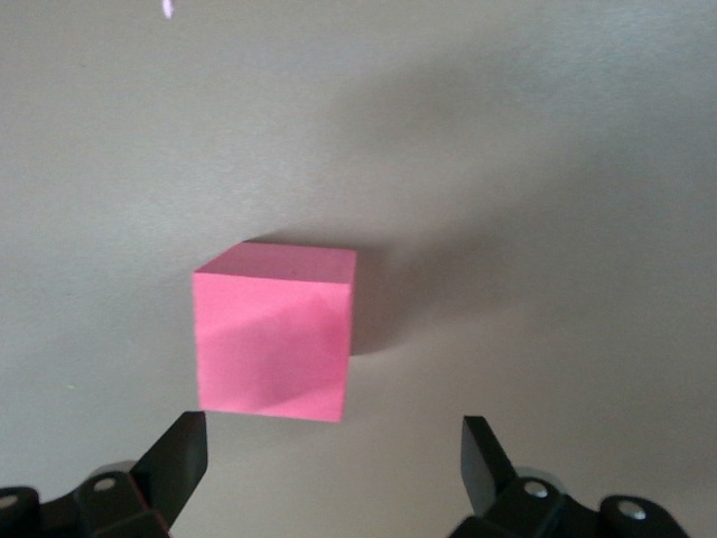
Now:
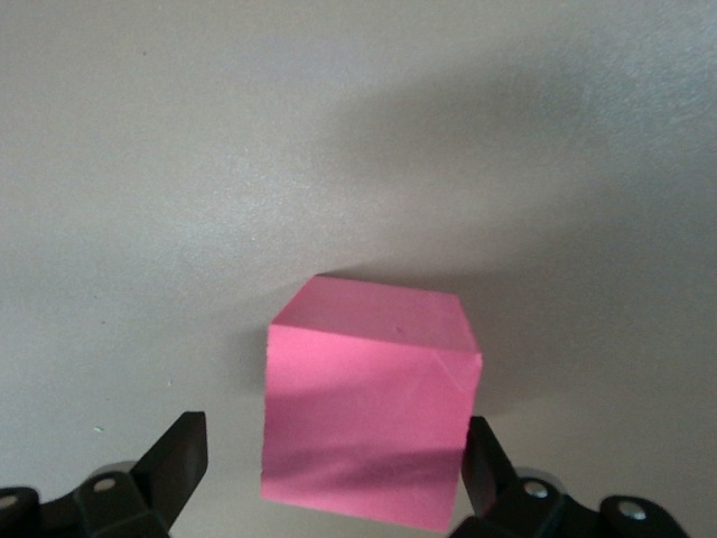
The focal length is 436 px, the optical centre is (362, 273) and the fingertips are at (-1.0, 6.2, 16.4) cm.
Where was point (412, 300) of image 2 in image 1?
[313, 254]
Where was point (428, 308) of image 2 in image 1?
[324, 259]
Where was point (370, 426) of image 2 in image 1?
[273, 344]
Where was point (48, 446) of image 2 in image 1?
[29, 406]
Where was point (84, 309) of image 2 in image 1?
[51, 284]
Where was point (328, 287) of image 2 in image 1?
[248, 249]
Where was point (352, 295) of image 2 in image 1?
[266, 253]
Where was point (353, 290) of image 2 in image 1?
[267, 250]
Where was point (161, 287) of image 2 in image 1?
[115, 260]
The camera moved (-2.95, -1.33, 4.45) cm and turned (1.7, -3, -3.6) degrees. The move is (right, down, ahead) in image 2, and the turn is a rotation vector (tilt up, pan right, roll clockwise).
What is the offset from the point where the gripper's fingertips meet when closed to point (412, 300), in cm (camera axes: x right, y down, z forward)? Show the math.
In image 1: (313, 254)
Lens distortion: small
Without the rotation = (313, 254) rotated by (-1.7, 3, 3.6) degrees = (337, 265)
Shift in x = 337 - 412 = -75 px
Pixels from centre = 337 - 362 = -25 px
Depth = (focal length * move right - pixels from centre * move ahead) / shift = (436 * (-2.95) - (-25) * 4.45) / (-75) = (-1286.2 - (-111.25)) / (-75) = -1174.95 / (-75) = 15.7 cm
Right of the camera = (x - centre x) * depth / focal length = (412 - 362) * 15.7 / 436 = 1.8 cm
Down from the camera = (y - centre y) * depth / focal length = (300 - 273) * 15.7 / 436 = 1.0 cm
Offset = (right, down, depth) - fingertips = (1.8, 1.0, 15.7) - (-1.0, 6.2, 16.4) = (2.8, -5.2, -0.7) cm
Would the fingertips close on that exact spot? no
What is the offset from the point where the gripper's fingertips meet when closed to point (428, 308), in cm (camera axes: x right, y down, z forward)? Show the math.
In image 1: (324, 259)
Lens distortion: small
Without the rotation = (324, 259) rotated by (-1.7, 3, 3.6) degrees = (347, 270)
Shift in x = 347 - 428 = -81 px
Pixels from centre = 347 - 362 = -15 px
Depth = (focal length * move right - pixels from centre * move ahead) / shift = (436 * (-2.95) - (-15) * 4.45) / (-81) = (-1286.2 - (-66.75)) / (-81) = -1219.45 / (-81) = 15.1 cm
Right of the camera = (x - centre x) * depth / focal length = (428 - 362) * 15.1 / 436 = 2.3 cm
Down from the camera = (y - centre y) * depth / focal length = (308 - 273) * 15.1 / 436 = 1.2 cm
Offset = (right, down, depth) - fingertips = (2.3, 1.2, 15.1) - (-1.0, 6.2, 16.4) = (3.3, -5.0, -1.3) cm
Would the fingertips close on that exact spot? no
